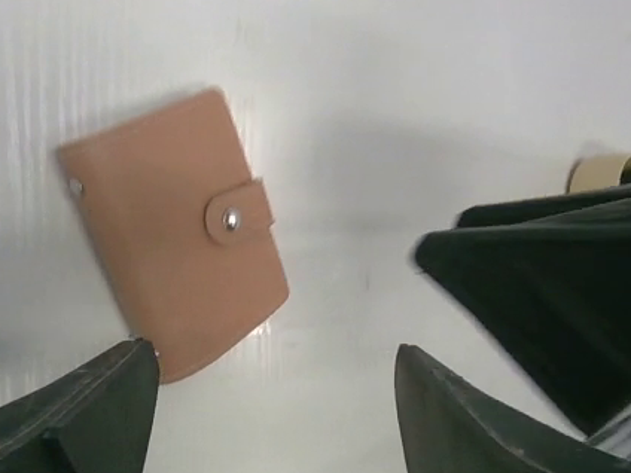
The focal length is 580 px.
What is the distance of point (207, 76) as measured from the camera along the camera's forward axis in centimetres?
26.1

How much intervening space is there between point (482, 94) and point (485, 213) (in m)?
0.218

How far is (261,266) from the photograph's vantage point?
0.268 meters

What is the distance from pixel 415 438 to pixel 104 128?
17.5 cm

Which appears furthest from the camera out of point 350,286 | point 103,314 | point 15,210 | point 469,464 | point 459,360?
point 459,360

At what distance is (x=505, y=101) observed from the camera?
0.448 metres

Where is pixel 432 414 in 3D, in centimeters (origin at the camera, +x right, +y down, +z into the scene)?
(2.0, 3.1, 10.0)

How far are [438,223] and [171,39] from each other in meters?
0.218

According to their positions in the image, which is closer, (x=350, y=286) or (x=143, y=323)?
(x=143, y=323)

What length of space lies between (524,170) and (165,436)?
0.353m

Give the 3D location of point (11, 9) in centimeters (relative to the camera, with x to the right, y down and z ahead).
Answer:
(-10.6, -7.9, 20.3)

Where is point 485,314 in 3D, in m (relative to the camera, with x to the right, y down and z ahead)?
(0.055, 0.026, 0.190)

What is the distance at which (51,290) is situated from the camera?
0.214m

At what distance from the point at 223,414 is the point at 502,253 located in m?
0.159

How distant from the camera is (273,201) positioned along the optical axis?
11.45 inches

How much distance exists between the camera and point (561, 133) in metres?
0.523

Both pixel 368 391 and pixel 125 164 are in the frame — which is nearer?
pixel 125 164

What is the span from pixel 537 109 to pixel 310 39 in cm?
25.9

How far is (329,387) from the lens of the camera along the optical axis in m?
0.328

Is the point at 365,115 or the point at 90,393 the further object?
the point at 365,115

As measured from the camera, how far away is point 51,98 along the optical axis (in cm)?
21.3

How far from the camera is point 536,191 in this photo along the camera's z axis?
494 mm

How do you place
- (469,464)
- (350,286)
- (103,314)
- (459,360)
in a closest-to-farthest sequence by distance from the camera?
1. (469,464)
2. (103,314)
3. (350,286)
4. (459,360)
